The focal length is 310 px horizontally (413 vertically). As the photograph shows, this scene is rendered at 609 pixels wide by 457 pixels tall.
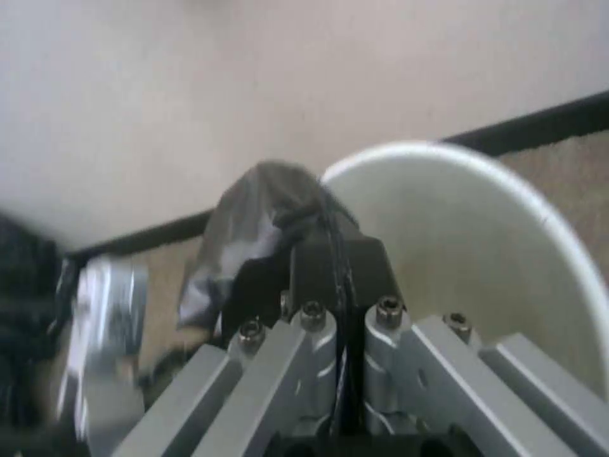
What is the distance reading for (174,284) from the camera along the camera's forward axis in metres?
0.704

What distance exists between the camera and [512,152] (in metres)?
0.564

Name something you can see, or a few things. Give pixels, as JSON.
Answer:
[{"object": "bag", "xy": [254, 223]}]
